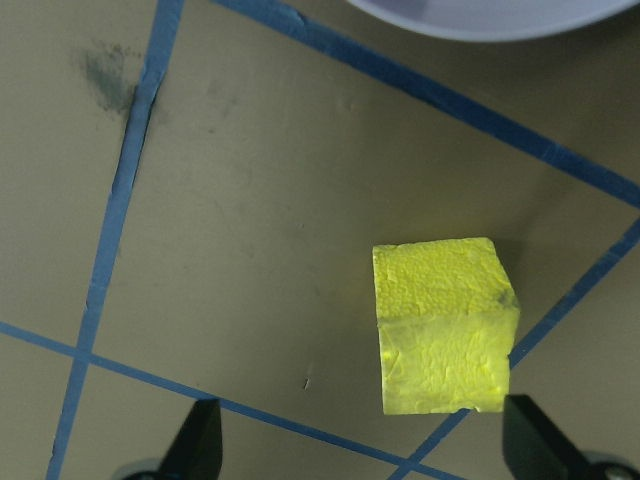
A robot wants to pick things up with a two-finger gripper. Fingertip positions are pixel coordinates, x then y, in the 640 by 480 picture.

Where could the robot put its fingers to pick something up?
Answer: [[356, 353], [514, 254]]

